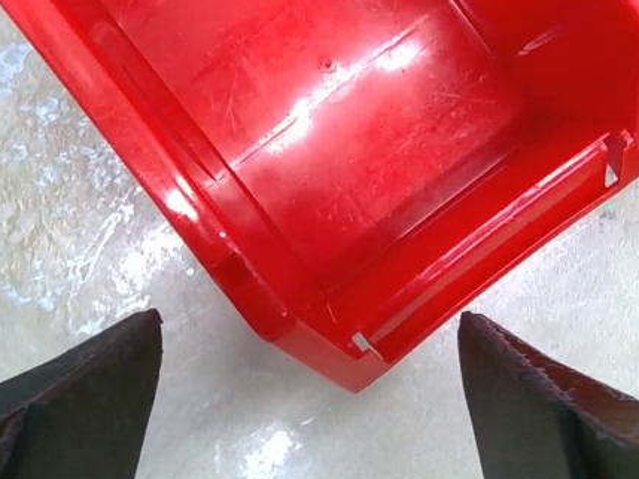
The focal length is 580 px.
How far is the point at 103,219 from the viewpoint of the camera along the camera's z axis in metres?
0.206

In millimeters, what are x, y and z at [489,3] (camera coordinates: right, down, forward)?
(53, -74, 178)

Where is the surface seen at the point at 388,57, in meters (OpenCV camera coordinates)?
(0.024, -0.064, 0.201)

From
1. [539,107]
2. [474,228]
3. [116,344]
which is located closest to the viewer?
[116,344]

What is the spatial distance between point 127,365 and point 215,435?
104 mm

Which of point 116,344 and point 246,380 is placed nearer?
point 116,344

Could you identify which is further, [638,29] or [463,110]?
[463,110]

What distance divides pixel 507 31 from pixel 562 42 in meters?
0.027

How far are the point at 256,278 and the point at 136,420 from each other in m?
0.039

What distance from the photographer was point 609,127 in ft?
0.532

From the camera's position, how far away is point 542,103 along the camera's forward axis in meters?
0.192

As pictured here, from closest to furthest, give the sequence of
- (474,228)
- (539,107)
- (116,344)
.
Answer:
(116,344), (474,228), (539,107)

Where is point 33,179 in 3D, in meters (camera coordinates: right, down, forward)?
(-0.100, -0.021, 0.205)

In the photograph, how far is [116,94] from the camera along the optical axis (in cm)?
12.3

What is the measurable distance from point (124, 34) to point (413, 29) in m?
0.100

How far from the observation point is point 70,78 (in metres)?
0.121

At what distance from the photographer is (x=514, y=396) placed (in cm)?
9.8

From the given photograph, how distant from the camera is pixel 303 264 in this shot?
0.672 feet

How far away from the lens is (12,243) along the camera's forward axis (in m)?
0.207

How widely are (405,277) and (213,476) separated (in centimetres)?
10.9

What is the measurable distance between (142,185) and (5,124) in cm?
11.1

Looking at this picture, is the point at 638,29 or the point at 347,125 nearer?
the point at 638,29

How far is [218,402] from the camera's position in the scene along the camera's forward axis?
21.2 cm
